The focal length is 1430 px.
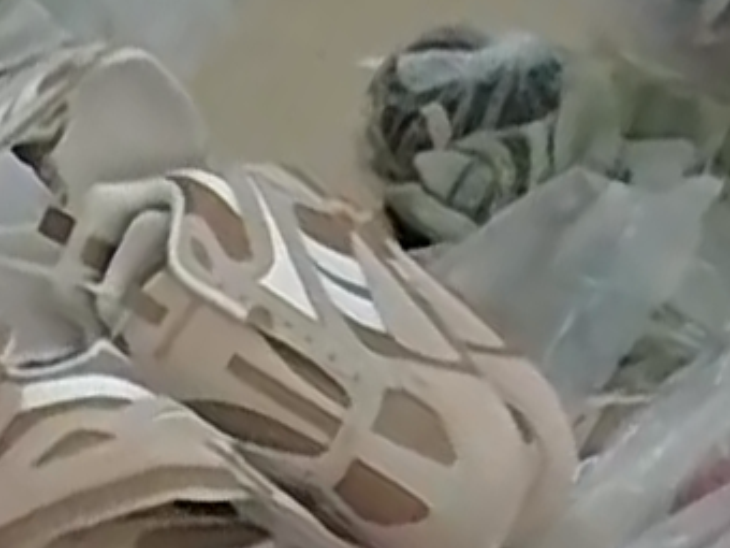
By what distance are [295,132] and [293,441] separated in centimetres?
89.3

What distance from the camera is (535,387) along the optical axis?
2.549 ft

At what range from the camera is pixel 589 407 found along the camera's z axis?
922 mm

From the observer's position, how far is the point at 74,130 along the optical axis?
0.848 metres

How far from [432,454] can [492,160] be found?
1.824ft

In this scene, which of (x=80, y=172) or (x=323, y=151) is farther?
(x=323, y=151)

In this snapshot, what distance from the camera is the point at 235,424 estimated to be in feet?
2.314

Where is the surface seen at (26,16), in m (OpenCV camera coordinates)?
(-0.333, -0.253, 1.419)

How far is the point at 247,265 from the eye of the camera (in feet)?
2.348

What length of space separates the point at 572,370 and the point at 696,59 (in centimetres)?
65.3

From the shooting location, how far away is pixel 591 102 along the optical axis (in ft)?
3.908

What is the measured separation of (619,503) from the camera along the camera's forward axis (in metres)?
0.797

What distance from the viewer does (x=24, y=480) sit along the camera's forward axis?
1.901 feet

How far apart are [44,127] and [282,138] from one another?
713mm

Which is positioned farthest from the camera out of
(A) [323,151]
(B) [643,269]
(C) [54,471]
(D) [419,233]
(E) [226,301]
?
(A) [323,151]

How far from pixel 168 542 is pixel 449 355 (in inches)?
6.93

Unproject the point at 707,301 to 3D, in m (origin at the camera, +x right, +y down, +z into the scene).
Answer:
(0.237, 0.020, 1.000)

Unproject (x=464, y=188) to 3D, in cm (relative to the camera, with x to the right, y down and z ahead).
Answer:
(8.6, -7.4, 124.5)

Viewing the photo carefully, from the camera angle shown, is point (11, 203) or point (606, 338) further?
point (606, 338)

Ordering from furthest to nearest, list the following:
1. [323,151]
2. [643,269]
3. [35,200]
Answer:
1. [323,151]
2. [643,269]
3. [35,200]

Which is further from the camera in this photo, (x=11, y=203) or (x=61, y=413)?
(x=11, y=203)

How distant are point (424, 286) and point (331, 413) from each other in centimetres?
9.6

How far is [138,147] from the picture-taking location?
2.651ft
